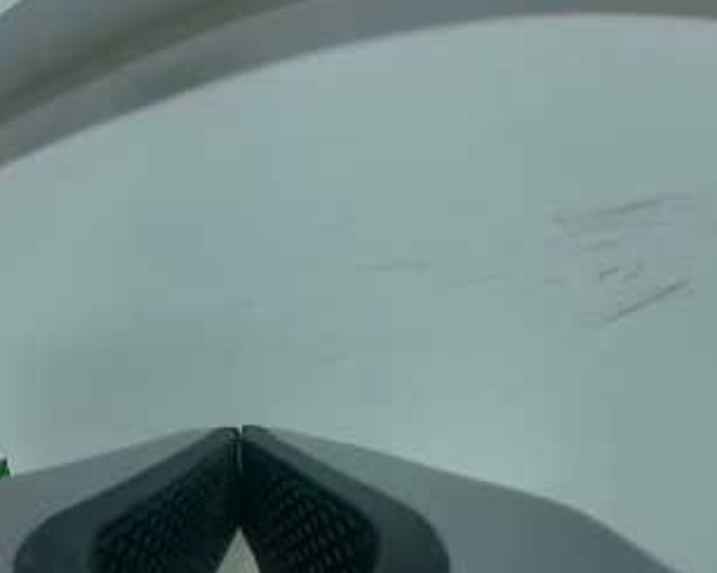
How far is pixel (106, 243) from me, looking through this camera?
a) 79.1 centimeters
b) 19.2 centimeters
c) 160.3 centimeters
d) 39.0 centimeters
d
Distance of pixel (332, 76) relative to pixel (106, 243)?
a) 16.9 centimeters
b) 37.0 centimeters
b
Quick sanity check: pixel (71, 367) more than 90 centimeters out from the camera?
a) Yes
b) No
b
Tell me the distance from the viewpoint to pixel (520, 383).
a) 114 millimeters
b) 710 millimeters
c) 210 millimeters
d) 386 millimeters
d
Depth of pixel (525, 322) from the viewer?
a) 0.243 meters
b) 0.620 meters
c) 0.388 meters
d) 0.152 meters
c
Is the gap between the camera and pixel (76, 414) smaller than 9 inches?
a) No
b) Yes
a
